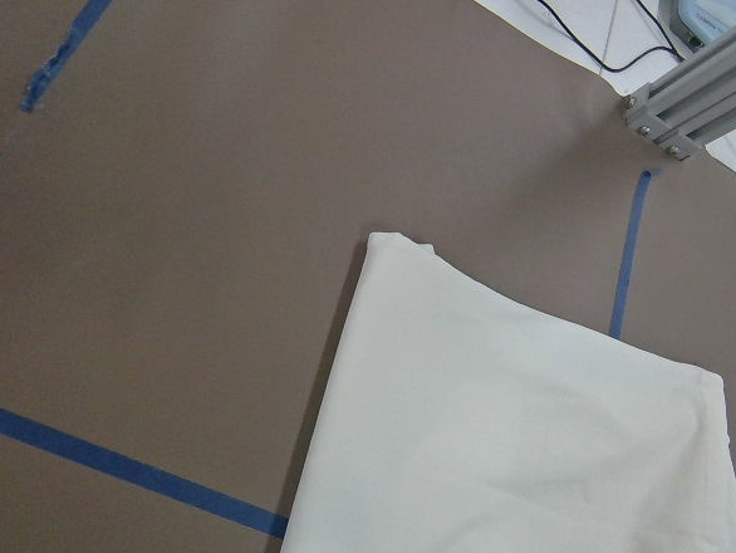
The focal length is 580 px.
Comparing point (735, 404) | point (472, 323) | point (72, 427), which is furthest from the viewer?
point (735, 404)

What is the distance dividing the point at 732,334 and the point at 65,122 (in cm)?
50.0

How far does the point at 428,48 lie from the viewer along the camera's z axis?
0.429 meters

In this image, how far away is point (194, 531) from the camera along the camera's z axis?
0.933 feet

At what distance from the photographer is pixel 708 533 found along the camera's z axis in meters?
0.404

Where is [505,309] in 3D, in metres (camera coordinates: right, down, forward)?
(0.092, 0.022, 0.390)

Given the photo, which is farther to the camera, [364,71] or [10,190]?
[364,71]

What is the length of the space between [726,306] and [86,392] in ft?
1.548

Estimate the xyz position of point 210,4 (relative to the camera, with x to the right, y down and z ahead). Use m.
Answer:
(-0.100, -0.172, 0.369)

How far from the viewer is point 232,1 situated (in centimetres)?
37.6

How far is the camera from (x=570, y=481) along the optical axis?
14.67 inches

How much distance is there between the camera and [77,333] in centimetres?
28.9

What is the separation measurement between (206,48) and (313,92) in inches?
2.76

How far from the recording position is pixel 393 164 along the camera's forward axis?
38.9 cm

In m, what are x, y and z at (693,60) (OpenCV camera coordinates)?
(0.243, -0.161, 0.433)

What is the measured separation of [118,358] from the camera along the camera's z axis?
29.3 cm

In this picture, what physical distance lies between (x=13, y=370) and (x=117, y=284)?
0.201 feet

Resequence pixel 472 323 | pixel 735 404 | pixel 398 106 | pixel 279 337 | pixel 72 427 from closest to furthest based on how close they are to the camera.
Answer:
1. pixel 72 427
2. pixel 279 337
3. pixel 472 323
4. pixel 398 106
5. pixel 735 404

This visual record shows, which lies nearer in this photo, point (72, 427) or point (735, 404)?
point (72, 427)

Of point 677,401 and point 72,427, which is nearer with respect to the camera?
point 72,427

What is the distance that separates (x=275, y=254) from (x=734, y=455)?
370mm

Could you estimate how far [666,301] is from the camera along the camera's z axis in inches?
17.73

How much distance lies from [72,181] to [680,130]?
44.4cm
